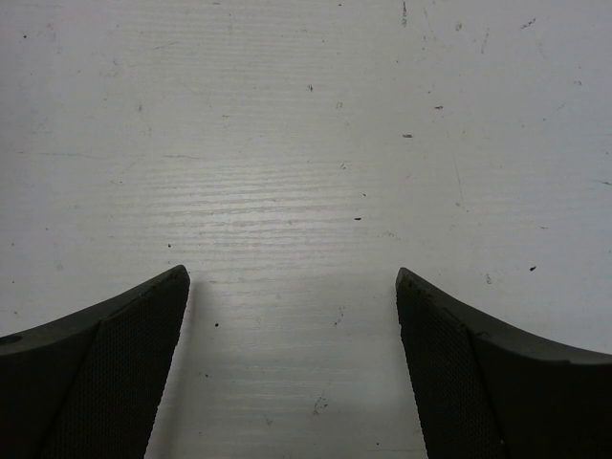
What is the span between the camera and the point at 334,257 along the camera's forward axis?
16.2 centimetres

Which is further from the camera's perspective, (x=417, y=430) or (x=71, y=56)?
(x=71, y=56)

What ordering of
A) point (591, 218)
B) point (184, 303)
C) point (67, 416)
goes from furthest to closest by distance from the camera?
point (591, 218)
point (184, 303)
point (67, 416)

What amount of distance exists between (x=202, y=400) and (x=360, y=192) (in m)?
0.110

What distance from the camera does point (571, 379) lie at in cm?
5.2

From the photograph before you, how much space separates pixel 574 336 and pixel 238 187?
158mm

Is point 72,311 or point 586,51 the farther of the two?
point 586,51

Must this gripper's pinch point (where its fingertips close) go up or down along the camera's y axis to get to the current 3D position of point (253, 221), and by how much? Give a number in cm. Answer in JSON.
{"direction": "up", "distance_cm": 2.3}

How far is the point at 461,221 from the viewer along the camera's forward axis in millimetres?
167

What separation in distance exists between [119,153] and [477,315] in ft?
0.528

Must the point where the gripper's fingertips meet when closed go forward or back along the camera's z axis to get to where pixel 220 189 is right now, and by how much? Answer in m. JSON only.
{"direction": "forward", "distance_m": 0.019}

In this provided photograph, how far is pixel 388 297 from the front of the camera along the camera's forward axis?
15.9cm

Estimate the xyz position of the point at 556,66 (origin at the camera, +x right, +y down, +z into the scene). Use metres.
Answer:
(0.125, -0.085, 0.186)

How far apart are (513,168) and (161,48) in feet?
0.588

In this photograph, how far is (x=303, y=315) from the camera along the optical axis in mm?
157

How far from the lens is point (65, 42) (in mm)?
183

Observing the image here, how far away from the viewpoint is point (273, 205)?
0.167 m

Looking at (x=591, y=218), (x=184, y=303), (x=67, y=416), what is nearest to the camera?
(x=67, y=416)

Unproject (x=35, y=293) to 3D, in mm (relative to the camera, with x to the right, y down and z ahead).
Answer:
(-114, 24, 156)

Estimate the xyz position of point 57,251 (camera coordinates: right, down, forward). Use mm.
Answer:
(-108, 7, 160)

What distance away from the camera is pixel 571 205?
0.170 metres

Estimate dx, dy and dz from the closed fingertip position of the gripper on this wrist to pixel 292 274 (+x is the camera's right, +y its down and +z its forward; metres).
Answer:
(0.000, 0.000, 0.011)

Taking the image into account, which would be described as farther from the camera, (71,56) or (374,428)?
(71,56)

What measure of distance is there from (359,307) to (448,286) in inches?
1.58

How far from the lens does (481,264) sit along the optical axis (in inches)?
6.41

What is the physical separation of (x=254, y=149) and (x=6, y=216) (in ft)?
0.372

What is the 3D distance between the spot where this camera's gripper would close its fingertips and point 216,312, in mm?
36
